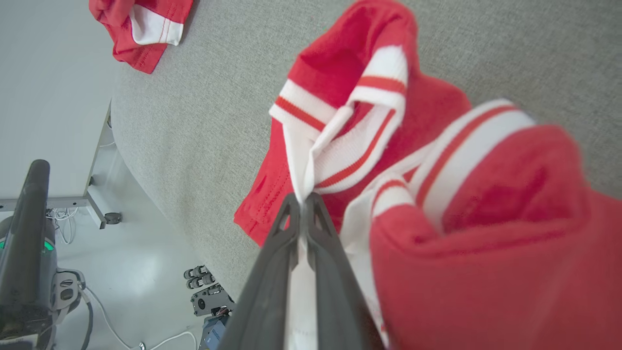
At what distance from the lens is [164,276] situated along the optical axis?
856 millimetres

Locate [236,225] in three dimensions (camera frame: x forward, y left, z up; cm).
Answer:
(19.9, 6.1, -4.2)

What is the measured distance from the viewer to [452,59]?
0.12 metres

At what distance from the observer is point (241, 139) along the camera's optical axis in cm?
19.0

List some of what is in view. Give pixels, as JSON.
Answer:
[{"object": "garment", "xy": [486, 243]}]

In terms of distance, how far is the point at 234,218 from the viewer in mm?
186

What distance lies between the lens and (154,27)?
0.719 feet

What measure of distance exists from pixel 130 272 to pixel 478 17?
122.7cm

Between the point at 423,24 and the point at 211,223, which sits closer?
the point at 423,24

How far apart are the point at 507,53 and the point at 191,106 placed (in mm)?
236

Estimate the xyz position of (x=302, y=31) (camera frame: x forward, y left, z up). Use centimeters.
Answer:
(16.0, 0.6, 9.7)

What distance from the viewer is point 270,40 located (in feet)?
0.57

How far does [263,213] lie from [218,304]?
41.3 cm

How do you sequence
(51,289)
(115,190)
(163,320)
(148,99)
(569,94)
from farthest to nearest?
1. (115,190)
2. (163,320)
3. (148,99)
4. (51,289)
5. (569,94)

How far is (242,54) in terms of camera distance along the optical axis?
187 mm

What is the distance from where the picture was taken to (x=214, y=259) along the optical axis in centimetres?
22.2

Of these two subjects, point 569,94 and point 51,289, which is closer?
point 569,94

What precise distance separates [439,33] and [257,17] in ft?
0.43
